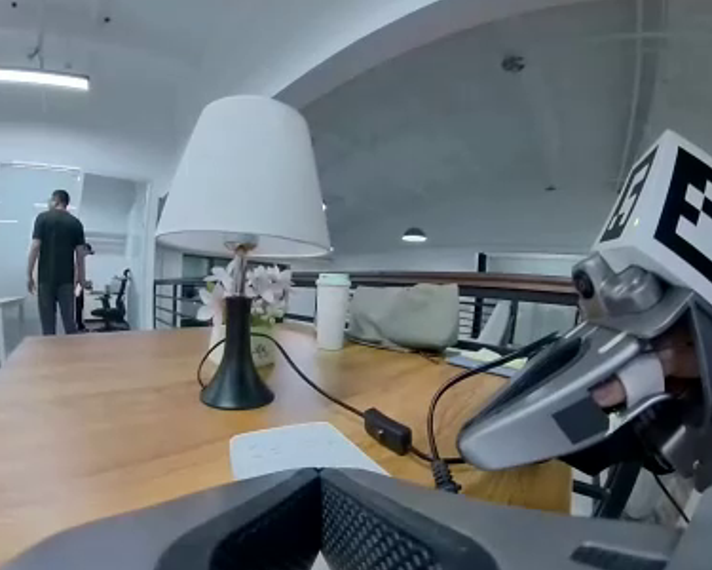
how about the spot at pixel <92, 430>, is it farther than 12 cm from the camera yes
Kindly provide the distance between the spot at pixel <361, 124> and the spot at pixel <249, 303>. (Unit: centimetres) 375.4 cm
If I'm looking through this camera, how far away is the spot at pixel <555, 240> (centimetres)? 455.7 cm
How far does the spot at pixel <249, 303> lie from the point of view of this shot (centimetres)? 34.0 cm
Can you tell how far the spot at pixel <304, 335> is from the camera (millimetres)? 866 mm
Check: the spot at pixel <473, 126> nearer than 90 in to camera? no
